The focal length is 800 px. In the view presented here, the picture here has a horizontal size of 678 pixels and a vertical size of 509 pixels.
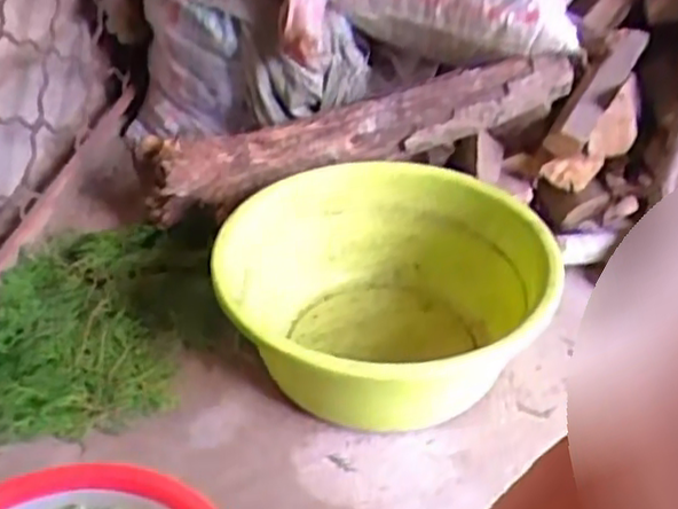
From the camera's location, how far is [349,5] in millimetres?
1350

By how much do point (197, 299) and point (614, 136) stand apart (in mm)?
724

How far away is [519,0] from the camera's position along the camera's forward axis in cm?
126.2

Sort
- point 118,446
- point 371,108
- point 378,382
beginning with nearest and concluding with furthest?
1. point 378,382
2. point 118,446
3. point 371,108

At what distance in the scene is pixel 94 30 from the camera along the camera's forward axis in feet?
4.983

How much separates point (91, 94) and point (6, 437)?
2.432 feet

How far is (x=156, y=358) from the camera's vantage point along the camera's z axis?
3.715 feet

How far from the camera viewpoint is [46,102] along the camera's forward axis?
1290mm

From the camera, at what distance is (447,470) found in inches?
39.48

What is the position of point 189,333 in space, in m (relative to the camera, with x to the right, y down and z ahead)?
(-0.220, 0.115, 1.173)

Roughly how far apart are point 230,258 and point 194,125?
39.7 cm

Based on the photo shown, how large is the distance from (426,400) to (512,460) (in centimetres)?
16.6

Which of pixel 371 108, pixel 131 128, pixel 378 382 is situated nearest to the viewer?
pixel 378 382

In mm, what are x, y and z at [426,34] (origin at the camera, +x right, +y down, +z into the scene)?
(171, -428, 1554)

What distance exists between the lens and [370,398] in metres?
0.925

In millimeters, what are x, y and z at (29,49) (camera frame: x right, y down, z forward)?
(-494, -326, 1275)

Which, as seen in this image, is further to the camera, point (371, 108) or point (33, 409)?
point (371, 108)

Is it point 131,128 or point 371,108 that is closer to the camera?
point 371,108

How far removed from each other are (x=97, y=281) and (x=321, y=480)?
0.453 metres

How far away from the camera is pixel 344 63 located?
1375 millimetres

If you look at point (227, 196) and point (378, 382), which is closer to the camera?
point (378, 382)

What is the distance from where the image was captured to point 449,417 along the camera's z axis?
1.013m

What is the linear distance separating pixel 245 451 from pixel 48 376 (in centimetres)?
28.8
